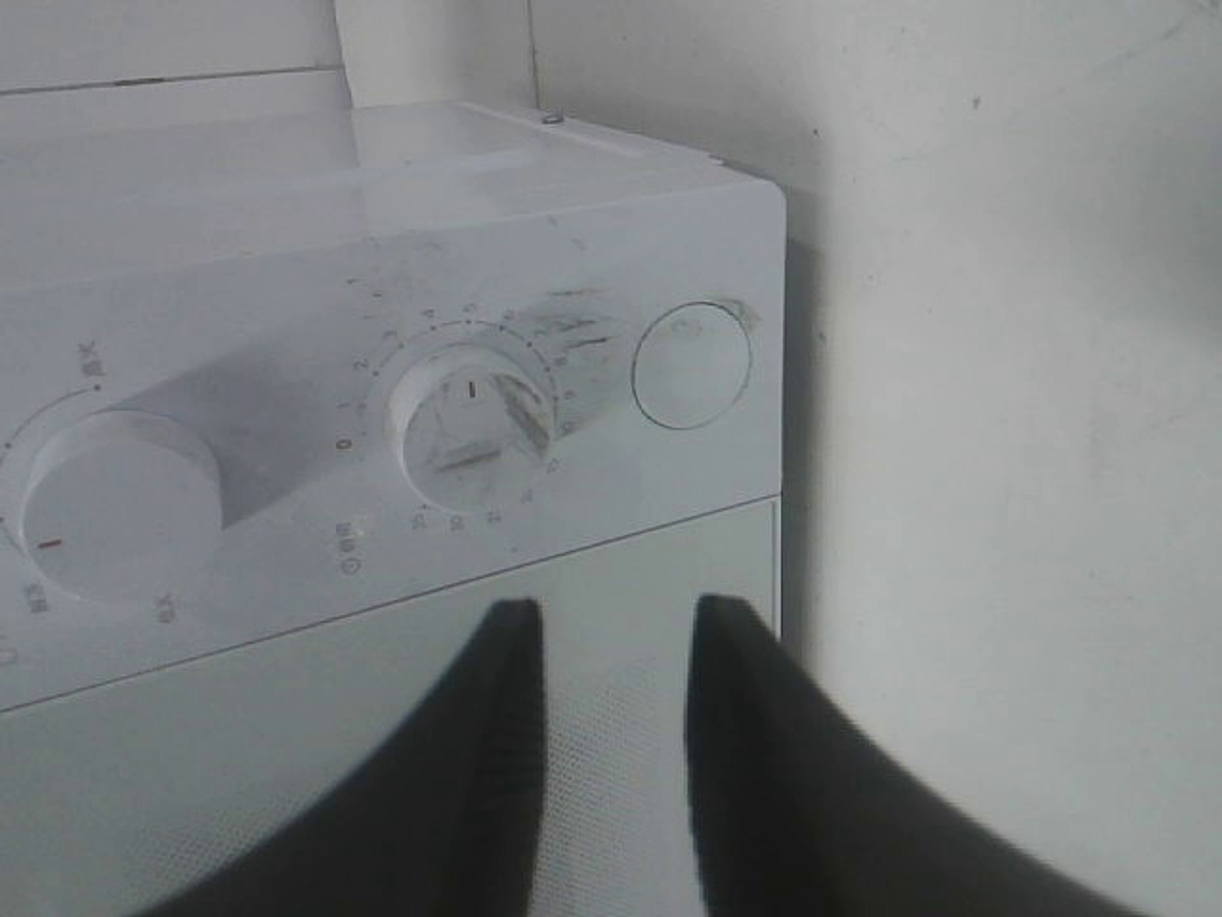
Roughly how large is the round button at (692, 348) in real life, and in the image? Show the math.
Physical size ≈ 3.5 cm
Edge pixels: (692, 302), (692, 428)
Size in the image = 428 - 302 = 126 px
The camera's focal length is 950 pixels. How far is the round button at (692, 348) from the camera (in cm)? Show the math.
Depth = focal length · physical size / size in the image = 950 · 3.5 / 126 = 26.4 cm
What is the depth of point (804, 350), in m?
0.287
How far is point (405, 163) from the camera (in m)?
0.298
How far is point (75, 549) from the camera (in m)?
0.192
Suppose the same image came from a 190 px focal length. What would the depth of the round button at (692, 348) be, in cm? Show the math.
Depth = focal length · physical size / size in the image = 190 · 3.5 / 126 = 5.3 cm
